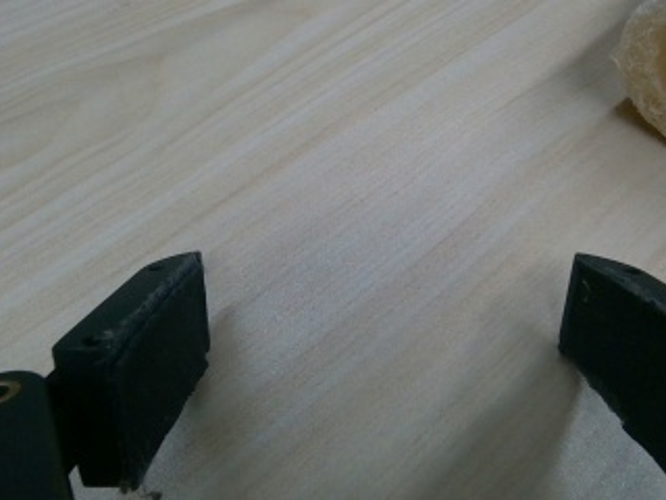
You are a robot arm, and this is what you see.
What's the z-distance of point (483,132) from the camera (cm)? approximately 13.2 cm
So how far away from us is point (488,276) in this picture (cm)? approximately 11.0 cm
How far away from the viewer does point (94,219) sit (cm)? approximately 11.9 cm
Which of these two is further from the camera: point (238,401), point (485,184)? point (485,184)
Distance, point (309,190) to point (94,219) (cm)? approximately 5.7 cm
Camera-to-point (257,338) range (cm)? approximately 10.4 cm
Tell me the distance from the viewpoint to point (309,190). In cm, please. approximately 12.3 cm
